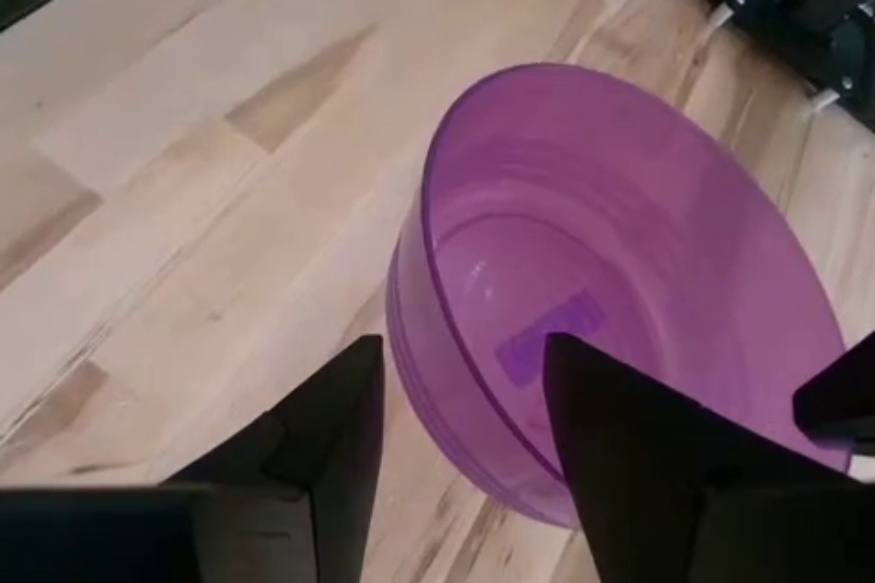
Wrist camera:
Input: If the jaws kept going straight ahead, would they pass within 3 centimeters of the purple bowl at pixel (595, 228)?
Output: No.
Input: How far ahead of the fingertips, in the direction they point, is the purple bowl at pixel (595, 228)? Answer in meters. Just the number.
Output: 0.09
